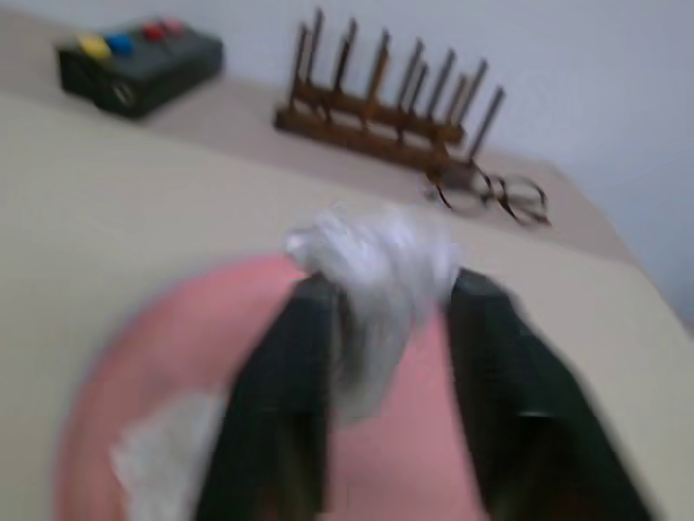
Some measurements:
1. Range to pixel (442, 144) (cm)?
It's 50.6 cm away.
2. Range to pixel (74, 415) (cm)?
It's 16.4 cm away.
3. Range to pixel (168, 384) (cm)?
It's 17.6 cm away.
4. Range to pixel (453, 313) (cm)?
It's 8.2 cm away.
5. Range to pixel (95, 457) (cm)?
It's 15.1 cm away.
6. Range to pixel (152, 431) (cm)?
It's 15.8 cm away.
